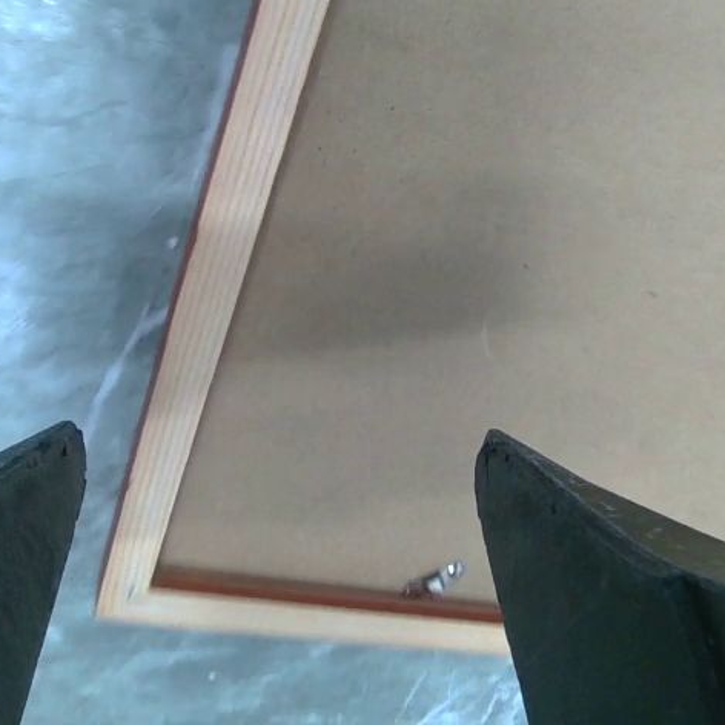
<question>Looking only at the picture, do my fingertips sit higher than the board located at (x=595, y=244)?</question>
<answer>no</answer>
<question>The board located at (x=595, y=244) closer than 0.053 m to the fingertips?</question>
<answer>no</answer>
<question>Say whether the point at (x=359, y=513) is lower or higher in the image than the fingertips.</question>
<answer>lower</answer>
